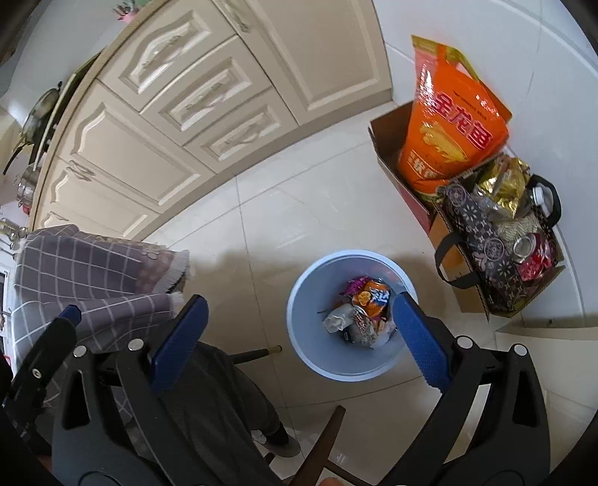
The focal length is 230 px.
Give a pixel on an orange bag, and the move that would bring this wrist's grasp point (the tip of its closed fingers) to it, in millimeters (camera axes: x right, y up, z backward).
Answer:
(452, 135), offset (336, 249, -268)

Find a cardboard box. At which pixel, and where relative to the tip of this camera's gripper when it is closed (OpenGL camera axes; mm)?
(392,138), offset (294, 330, -524)

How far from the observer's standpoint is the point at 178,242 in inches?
40.50

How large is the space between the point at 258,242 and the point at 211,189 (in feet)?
1.30

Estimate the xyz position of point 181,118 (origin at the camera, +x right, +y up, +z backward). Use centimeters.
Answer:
(-40.5, 38.2, -64.0)

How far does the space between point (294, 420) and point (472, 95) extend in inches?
39.65

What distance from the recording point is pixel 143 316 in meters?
0.25

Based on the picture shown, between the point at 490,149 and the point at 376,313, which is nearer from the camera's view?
the point at 490,149

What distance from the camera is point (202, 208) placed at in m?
1.03

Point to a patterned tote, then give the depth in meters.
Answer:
(482, 239), 0.309 meters

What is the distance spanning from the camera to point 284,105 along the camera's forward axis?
73.2cm

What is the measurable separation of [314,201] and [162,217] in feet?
2.71

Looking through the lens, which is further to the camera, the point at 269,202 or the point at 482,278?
the point at 269,202

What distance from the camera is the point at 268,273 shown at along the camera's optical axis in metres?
0.78

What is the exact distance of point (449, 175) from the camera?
1.558 ft

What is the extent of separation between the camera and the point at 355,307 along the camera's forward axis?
567 mm

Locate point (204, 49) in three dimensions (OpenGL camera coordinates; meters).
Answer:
(-0.272, 0.516, -0.459)

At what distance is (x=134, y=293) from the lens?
33.2 centimetres

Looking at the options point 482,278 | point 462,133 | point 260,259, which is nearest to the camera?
point 482,278

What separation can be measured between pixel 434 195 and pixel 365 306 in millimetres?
352
